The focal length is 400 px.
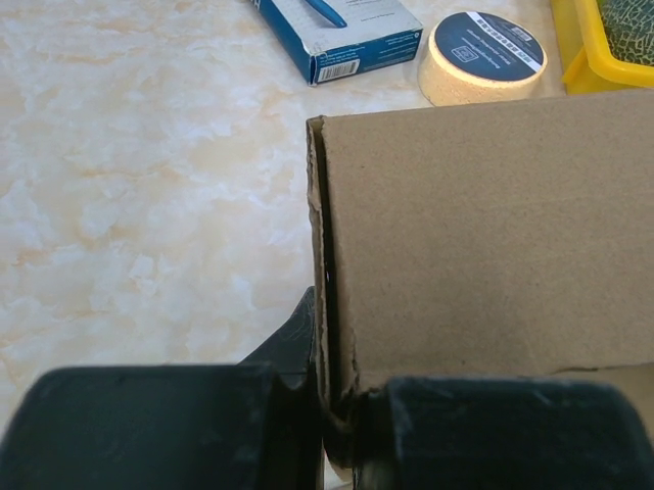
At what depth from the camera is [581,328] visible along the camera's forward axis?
7.4 centimetres

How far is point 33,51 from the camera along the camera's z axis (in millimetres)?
349

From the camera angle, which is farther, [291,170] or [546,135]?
[291,170]

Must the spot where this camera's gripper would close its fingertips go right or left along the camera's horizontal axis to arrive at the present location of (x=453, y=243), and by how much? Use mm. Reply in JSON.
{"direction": "right", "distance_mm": 24}

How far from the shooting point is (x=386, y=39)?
34.7 centimetres

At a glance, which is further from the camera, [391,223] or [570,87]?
[570,87]

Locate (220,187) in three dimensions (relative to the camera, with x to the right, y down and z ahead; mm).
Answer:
(-82, -43, 293)

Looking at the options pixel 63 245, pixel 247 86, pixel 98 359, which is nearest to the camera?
pixel 98 359

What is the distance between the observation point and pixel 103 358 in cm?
22.7

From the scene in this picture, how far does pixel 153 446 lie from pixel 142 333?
0.757 feet

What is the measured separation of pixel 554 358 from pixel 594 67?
33.7 cm

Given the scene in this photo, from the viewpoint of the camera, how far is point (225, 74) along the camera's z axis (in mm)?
354

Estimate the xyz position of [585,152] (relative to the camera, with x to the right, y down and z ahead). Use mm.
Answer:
(60, -22, 94)

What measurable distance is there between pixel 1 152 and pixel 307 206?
0.230 metres

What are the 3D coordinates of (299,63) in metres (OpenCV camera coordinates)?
(-0.028, -0.160, 0.349)

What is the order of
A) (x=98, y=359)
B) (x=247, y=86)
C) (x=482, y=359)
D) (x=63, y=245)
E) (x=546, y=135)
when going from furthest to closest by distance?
(x=247, y=86), (x=63, y=245), (x=98, y=359), (x=546, y=135), (x=482, y=359)

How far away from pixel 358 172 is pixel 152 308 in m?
0.199

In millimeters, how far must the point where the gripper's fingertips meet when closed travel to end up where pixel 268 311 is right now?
110

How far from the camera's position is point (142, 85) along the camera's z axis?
1.114 ft

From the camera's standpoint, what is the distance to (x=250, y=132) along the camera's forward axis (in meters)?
0.322

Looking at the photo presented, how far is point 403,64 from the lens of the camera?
1.245 ft

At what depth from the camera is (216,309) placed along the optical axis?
247mm

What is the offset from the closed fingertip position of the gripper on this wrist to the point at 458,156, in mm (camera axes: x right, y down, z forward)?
(29, -40, -55)

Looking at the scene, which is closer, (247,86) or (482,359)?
(482,359)

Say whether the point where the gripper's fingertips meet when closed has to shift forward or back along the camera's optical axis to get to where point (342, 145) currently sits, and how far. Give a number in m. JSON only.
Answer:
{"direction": "back", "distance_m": 0.053}

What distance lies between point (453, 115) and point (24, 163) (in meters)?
0.319

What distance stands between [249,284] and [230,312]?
0.072ft
